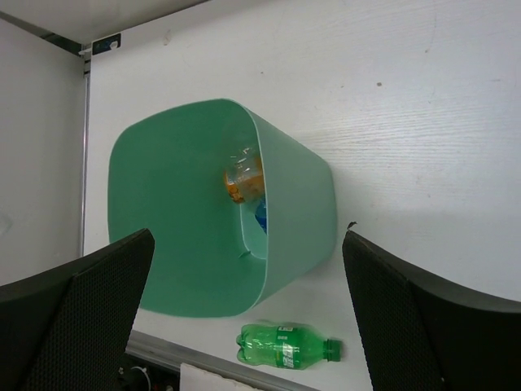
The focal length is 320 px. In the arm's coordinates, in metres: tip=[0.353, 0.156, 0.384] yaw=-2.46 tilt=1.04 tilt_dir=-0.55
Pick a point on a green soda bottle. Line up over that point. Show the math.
Green soda bottle: pixel (285, 346)
Spot straight below the gripper: (379, 226)
Gap right in the picture ≈ -0.128 m
Gap up in the picture ≈ -0.181 m
Picture right, in the arm's axes = (cos(yaw), sin(yaw)) = (cos(-2.46), sin(-2.46)) = (-0.777, -0.630)
Picture up, in the arm's axes = (-sin(yaw), cos(yaw)) = (0.630, -0.777)
Move = gap right × picture right + gap up × picture up = -0.128 × (-0.777, -0.630) + (-0.181) × (0.630, -0.777) = (-0.015, 0.221) m
Target = tip + move = (0.353, 0.156) + (-0.015, 0.221) = (0.338, 0.377) m
Distance to move = √((-0.015)² + 0.221²) = 0.222 m
Lined up before moving (within 0.02 m)? 0.222 ≥ 0.02, so no
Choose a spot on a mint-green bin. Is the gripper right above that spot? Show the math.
Mint-green bin: pixel (302, 204)
Spot straight below the gripper: (379, 226)
Gap right in the picture ≈ -0.048 m
Gap up in the picture ≈ 0.025 m
Picture right, in the arm's axes = (cos(yaw), sin(yaw)) = (cos(-2.46), sin(-2.46)) = (-0.777, -0.630)
Picture up, in the arm's axes = (-sin(yaw), cos(yaw)) = (0.630, -0.777)
Move = gap right × picture right + gap up × picture up = -0.048 × (-0.777, -0.630) + 0.025 × (0.630, -0.777) = (0.053, 0.011) m
Target = tip + move = (0.353, 0.156) + (0.053, 0.011) = (0.406, 0.167) m
Distance to move = √(0.053² + 0.011²) = 0.054 m
Lined up (within 0.02 m)? 0.054 ≥ 0.02, so no
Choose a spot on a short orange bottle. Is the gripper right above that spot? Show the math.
Short orange bottle: pixel (242, 181)
Spot straight below the gripper: (379, 226)
Gap right in the picture ≈ -0.186 m
Gap up in the picture ≈ 0.067 m
Picture right, in the arm's axes = (cos(yaw), sin(yaw)) = (cos(-2.46), sin(-2.46)) = (-0.777, -0.630)
Picture up, in the arm's axes = (-sin(yaw), cos(yaw)) = (0.630, -0.777)
Move = gap right × picture right + gap up × picture up = -0.186 × (-0.777, -0.630) + 0.067 × (0.630, -0.777) = (0.187, 0.065) m
Target = tip + move = (0.353, 0.156) + (0.187, 0.065) = (0.540, 0.221) m
Distance to move = √(0.187² + 0.065²) = 0.198 m
Lined up (within 0.02 m)? 0.198 ≥ 0.02, so no
